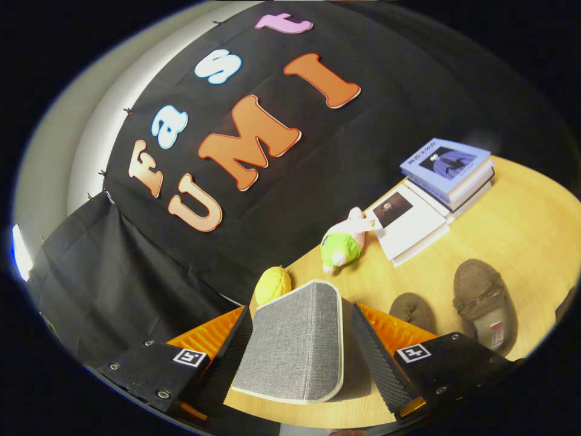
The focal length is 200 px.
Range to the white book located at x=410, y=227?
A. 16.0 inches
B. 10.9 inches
A. 16.0 inches
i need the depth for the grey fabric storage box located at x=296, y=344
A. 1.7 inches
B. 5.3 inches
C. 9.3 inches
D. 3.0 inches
C. 9.3 inches
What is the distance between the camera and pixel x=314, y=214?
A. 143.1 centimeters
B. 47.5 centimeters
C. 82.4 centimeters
C. 82.4 centimeters
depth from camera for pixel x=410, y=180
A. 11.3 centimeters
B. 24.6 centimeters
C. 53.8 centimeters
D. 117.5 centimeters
C. 53.8 centimeters
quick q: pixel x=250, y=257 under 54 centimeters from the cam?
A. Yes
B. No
B. No
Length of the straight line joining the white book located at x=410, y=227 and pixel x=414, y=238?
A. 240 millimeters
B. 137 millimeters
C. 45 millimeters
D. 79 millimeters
C. 45 millimeters
